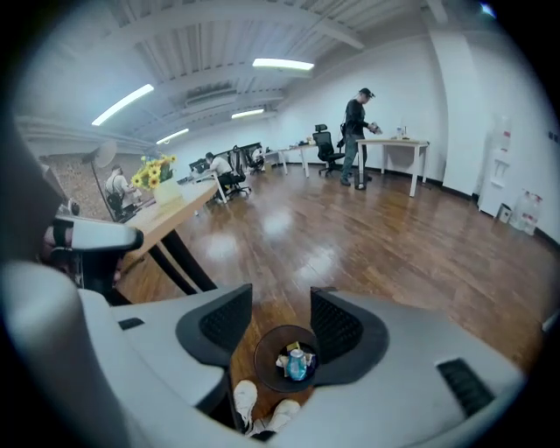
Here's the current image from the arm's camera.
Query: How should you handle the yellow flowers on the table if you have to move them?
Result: I should grip the container they stand in gently and keep it upright, so the petals aren't crushed.
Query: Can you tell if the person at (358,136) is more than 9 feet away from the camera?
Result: No.
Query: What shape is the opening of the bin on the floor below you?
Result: The bin's opening is round.
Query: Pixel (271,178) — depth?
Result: 12.2 feet.
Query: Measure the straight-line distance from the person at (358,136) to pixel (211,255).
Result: 8.9 feet.
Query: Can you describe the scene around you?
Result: I'm in a bright office with a shiny wooden floor, white walls and long ceiling lights. Several people are around the room, some seated and one standing at a table in a dark cap. My gripper is in the foreground, above a round dark bin with some litter in it.
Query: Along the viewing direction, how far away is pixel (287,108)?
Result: 12.6 feet.
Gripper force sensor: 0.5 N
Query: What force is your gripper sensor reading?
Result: It reads 0.5 N.
